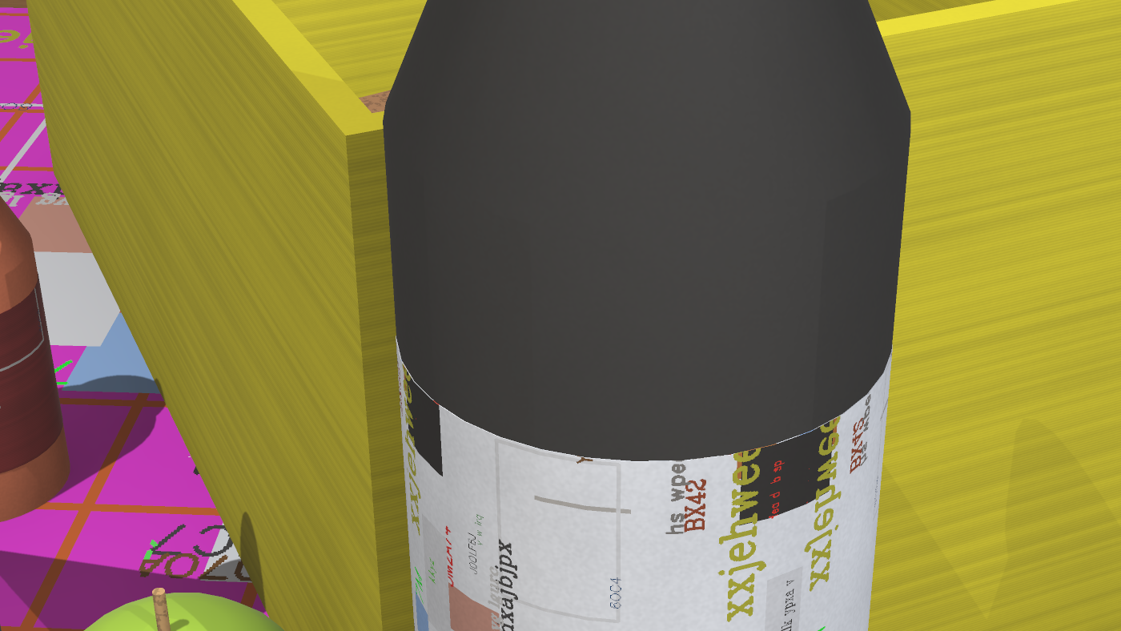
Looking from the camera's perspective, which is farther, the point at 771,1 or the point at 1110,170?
the point at 1110,170

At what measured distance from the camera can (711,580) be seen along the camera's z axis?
0.27 meters

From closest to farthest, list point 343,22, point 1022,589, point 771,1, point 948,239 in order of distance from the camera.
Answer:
point 771,1 < point 948,239 < point 1022,589 < point 343,22

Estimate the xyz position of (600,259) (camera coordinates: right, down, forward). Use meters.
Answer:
(0.005, -0.007, 0.244)

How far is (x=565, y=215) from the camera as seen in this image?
9.54 inches

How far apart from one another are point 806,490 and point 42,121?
1.742 ft

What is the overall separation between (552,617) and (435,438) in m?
0.03

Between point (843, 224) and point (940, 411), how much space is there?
14.8cm

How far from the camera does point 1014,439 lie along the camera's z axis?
0.40 meters

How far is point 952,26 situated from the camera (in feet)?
1.13

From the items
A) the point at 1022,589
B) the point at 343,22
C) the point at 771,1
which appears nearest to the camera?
the point at 771,1

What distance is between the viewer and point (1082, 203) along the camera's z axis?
0.38 m

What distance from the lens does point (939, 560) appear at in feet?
1.35

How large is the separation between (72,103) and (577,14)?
39.9cm

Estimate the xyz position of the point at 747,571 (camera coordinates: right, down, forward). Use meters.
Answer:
(0.027, 0.037, 0.271)

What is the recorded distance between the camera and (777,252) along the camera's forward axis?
24.6 cm

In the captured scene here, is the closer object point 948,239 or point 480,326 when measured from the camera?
point 480,326

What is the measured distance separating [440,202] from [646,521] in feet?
0.17

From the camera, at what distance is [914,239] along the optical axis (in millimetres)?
365

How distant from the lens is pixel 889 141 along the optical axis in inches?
10.12

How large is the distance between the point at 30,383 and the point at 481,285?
273mm

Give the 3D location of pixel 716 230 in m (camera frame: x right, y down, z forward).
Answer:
(0.020, -0.011, 0.242)
